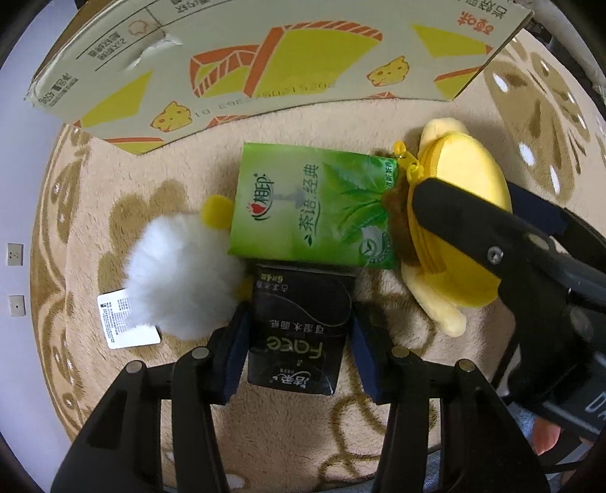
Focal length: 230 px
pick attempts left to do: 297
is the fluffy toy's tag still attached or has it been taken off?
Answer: it looks like the tag is still attached.
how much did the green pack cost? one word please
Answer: unknown
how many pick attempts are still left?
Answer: 297 pick attempts
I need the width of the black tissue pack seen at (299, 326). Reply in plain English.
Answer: Best guess: 4.5cm.
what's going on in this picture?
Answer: a black gripper is around a dark pack on a beige, brown-patterned blanket, with a green pack, a white fluffy toy, a yellow plush item and a printed box nearby.
